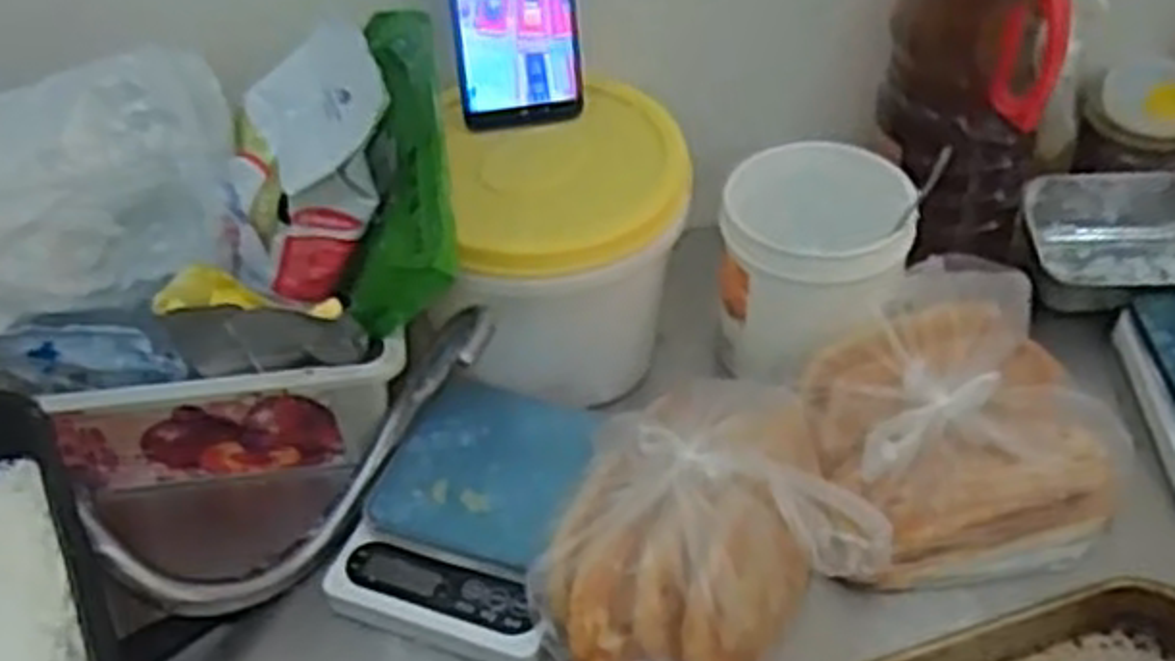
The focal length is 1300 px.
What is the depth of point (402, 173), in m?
0.70
